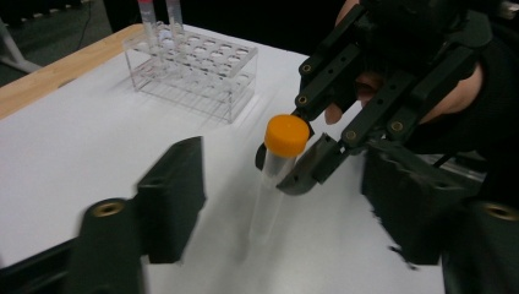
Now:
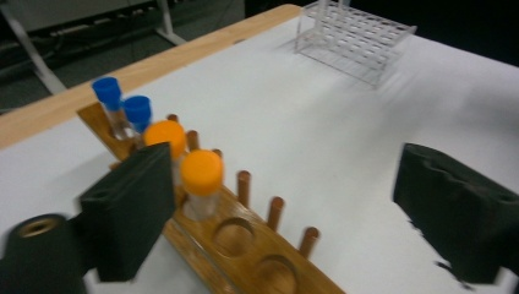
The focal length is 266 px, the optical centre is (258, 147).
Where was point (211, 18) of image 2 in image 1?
[76, 37]
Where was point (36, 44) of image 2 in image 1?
out of view
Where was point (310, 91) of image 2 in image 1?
[153, 141]
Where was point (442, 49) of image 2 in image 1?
[299, 58]
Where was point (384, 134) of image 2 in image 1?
[243, 181]
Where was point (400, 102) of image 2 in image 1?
[260, 132]
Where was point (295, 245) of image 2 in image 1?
out of view
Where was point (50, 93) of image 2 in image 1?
out of view
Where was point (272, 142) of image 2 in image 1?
hidden
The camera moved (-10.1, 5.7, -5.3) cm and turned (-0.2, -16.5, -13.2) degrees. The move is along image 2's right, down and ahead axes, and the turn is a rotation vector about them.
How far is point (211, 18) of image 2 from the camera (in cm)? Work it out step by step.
Match in image 1: (76, 37)
Lens distortion: small
Corrected for the turn = (76, 37) rotated by (0.2, 16.5, 13.2) degrees = (196, 23)
Parallax in x = 196 - 211 = -15 px
Pixels from centre = 196 - 258 = -62 px
Depth = (focal length × move right - pixels from centre × move ahead) / parallax = (266 × (-10.1) - (-62) × (-5.3)) / (-15) = (-2686.6 - 328.6) / (-15) = -3015.2 / (-15) = 201.0 cm
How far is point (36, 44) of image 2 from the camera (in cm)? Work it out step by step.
Match in image 1: out of view, so can't triangulate
Estimated depth ≈ 158.7 cm
